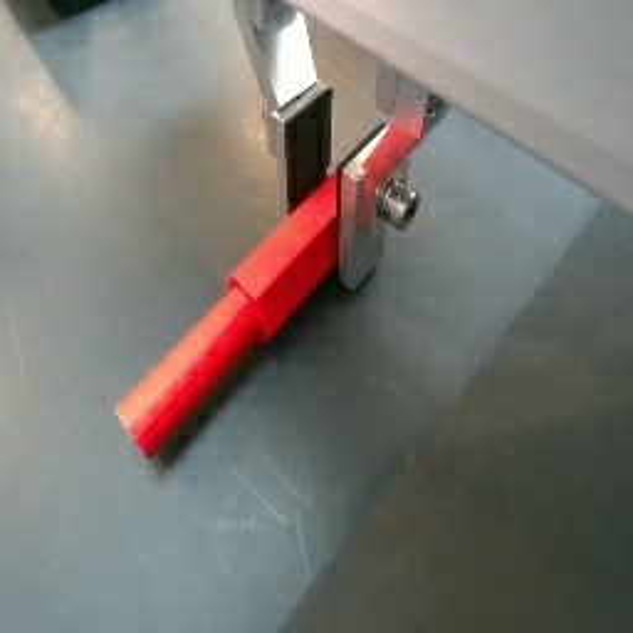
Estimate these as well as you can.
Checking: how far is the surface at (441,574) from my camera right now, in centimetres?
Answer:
7.9 cm
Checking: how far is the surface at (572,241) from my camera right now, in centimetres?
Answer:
15.6 cm
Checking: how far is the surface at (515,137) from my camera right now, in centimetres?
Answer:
6.5 cm
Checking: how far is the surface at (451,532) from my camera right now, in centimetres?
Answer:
8.4 cm
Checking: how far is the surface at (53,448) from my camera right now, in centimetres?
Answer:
12.1 cm
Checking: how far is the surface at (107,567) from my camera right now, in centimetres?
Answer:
10.6 cm
